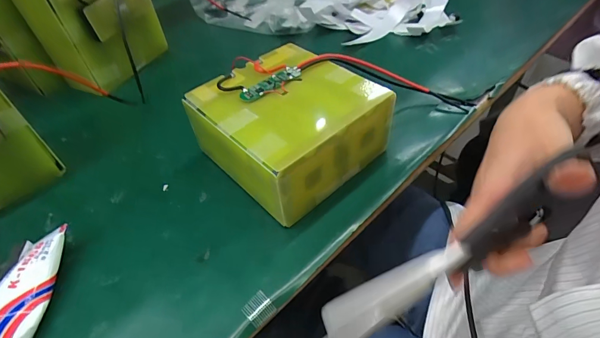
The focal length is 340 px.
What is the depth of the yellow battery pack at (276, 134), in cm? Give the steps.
Opposite edges: (254, 200), (391, 90)
Physical size ≈ 17.2 cm
Size in the image = √((391 − 254)² + (200 − 90)²) = 176 px
Distance from the camera = focal length × physical size / size in the image = 340 × 17.2 / 176 = 33.2 cm
